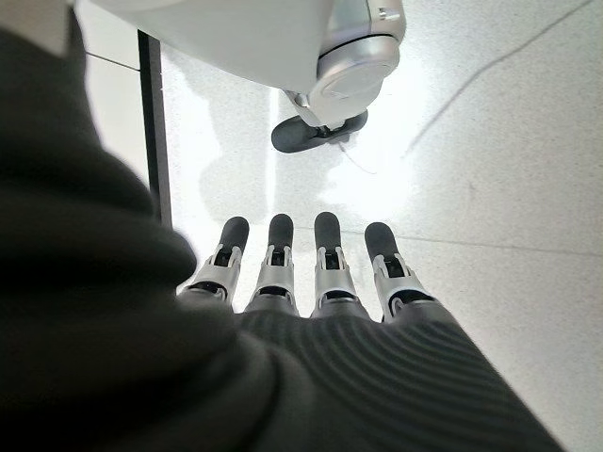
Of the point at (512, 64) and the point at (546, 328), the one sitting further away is the point at (546, 328).
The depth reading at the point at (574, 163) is 44.9 cm.
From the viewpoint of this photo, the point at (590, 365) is 51.7 cm away.
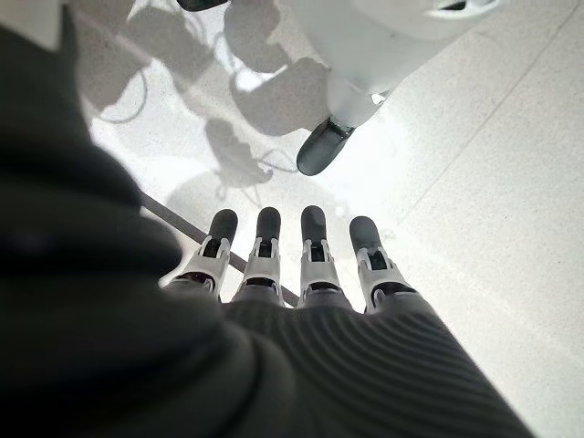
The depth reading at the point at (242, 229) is 59.1 cm.
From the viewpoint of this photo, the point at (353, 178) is 54.9 cm away.
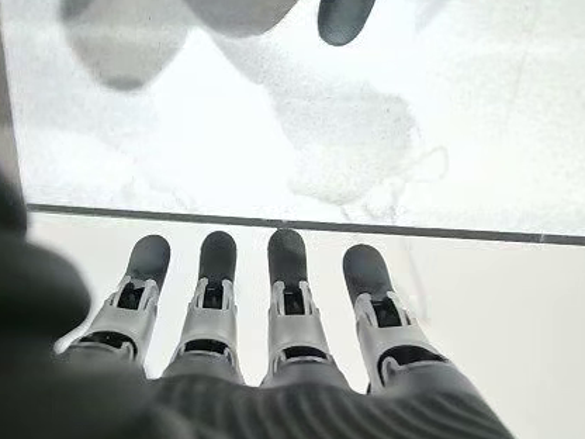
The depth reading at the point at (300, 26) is 55.5 cm.
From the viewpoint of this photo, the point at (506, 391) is 30.2 cm away.
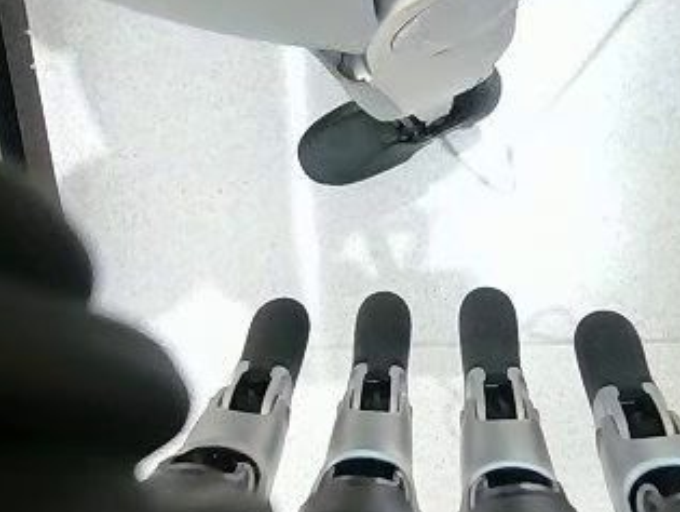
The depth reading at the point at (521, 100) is 55.6 cm.
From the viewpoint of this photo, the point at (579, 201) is 56.5 cm away.
